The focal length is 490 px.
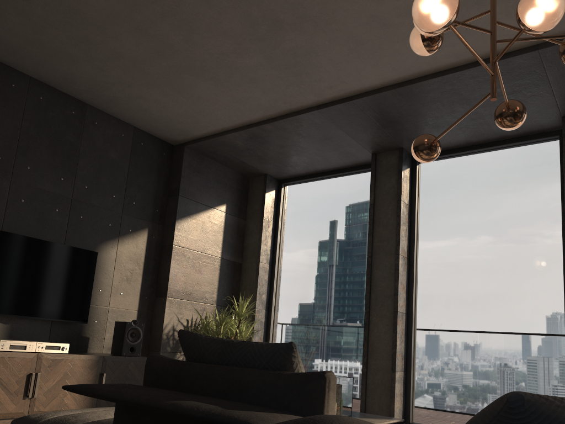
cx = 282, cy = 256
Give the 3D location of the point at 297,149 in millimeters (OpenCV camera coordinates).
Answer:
(169, -1241, 5636)

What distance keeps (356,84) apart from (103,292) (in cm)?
323

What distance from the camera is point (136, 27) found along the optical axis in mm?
3723

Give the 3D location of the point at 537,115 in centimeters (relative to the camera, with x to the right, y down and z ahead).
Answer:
(233, -129, 446)

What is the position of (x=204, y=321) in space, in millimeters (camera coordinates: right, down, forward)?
(-947, 786, 5908)

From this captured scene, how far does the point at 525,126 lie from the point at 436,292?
1829mm

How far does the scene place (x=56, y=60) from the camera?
4259 mm

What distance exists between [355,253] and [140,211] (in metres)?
2.52

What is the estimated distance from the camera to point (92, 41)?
3943 mm

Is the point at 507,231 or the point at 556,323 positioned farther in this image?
the point at 507,231

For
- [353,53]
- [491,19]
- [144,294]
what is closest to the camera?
[491,19]

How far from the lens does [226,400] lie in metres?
1.44

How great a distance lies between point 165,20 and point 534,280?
392 centimetres

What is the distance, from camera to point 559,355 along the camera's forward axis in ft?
14.3

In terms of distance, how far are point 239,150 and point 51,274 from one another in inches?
99.1

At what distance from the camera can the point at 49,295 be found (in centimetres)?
451

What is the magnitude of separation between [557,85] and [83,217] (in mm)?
4462

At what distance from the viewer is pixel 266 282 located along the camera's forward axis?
637 cm

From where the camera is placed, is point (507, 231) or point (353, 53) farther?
point (507, 231)

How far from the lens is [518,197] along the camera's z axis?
4.82m

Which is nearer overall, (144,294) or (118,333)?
(118,333)

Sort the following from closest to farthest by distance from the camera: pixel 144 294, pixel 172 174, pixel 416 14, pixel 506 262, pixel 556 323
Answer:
pixel 416 14 → pixel 556 323 → pixel 506 262 → pixel 144 294 → pixel 172 174

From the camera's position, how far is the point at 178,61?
4130 millimetres
